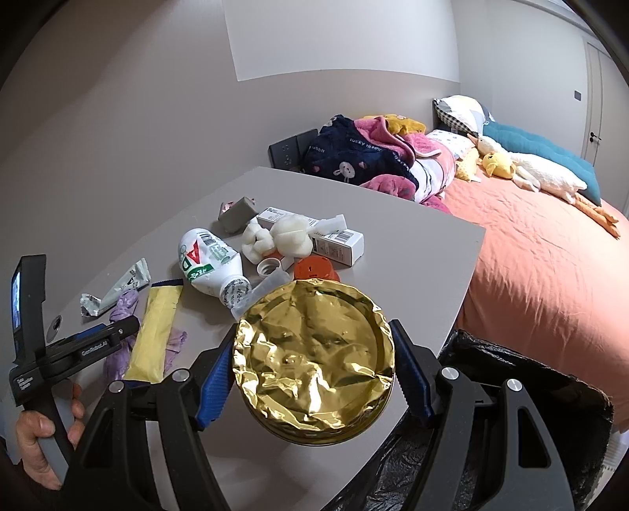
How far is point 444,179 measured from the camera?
722mm

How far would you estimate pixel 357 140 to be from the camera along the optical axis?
52.4 centimetres

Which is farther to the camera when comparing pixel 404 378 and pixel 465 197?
pixel 465 197

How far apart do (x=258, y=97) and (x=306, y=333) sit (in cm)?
55.5

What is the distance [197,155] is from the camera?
413 millimetres

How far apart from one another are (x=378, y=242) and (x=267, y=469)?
25.7cm

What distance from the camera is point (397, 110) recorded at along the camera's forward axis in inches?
35.86

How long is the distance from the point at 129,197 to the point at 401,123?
2.361 feet

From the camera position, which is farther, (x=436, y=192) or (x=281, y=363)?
(x=436, y=192)

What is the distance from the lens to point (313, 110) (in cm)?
58.0

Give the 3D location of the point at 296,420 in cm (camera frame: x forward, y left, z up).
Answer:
(7.3, 0.7, -5.6)

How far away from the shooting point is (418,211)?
0.32m

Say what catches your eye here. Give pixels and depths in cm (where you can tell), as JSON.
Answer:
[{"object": "orange cap", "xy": [314, 269], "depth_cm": 21.5}, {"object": "bed", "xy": [550, 251]}, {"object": "black trash bag", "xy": [562, 419]}, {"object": "round gold foil-topped tin", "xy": [314, 350], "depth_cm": 9.3}]

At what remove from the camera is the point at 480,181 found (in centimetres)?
93.6

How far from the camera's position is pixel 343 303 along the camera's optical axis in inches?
4.01

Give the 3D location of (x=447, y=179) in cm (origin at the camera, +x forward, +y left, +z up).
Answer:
(75.6, -48.3, 31.4)

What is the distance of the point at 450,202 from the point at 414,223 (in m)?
0.68

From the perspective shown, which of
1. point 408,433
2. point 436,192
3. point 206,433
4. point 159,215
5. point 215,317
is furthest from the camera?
point 436,192
